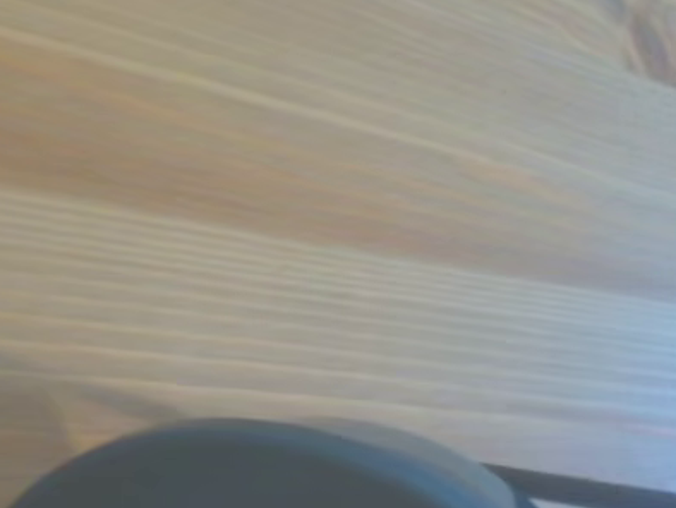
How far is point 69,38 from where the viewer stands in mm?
246

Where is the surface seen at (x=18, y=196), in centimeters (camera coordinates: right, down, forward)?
(-7.1, -1.3, 23.1)

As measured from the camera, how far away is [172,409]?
0.805 feet

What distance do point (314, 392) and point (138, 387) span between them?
50 mm

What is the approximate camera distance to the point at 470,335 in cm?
30.8

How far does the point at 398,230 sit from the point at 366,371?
42mm

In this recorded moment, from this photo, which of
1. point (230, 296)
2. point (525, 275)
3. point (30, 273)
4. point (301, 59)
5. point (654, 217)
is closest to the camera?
point (30, 273)

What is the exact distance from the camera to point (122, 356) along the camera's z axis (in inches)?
9.44

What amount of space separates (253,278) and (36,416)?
0.216 ft

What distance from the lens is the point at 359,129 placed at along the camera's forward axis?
0.296 m

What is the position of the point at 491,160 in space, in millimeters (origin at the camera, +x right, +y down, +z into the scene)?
(47, -29, 326)

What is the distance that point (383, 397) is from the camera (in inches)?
11.19

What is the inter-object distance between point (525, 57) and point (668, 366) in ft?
0.372

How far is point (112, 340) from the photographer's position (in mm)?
239

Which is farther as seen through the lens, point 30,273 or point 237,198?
point 237,198

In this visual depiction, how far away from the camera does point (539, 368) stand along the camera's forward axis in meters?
0.323

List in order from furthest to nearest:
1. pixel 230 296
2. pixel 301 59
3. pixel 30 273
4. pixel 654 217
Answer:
pixel 654 217 → pixel 301 59 → pixel 230 296 → pixel 30 273

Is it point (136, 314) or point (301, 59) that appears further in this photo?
point (301, 59)

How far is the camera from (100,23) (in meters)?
0.252

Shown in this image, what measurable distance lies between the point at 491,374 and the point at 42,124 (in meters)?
0.148

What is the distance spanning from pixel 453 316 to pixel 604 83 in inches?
4.47

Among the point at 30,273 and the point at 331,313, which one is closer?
the point at 30,273

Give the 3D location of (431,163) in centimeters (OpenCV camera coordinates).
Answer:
(2.7, -2.6, 31.0)
